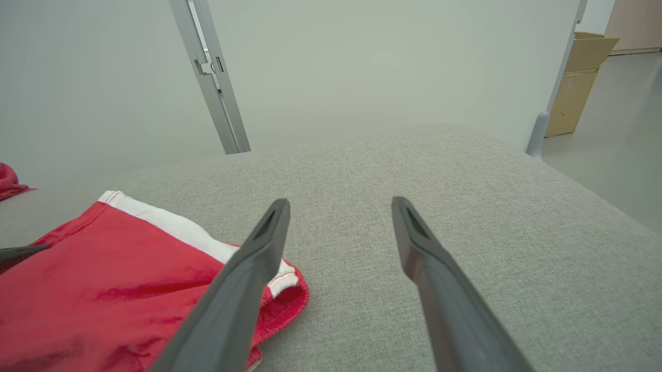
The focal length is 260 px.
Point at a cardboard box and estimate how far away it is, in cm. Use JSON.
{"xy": [591, 47], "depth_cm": 95.1}
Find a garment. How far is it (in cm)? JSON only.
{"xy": [100, 296], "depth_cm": 19.8}
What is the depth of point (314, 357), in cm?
16.8
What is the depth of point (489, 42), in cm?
68.4
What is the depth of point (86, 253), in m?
0.237
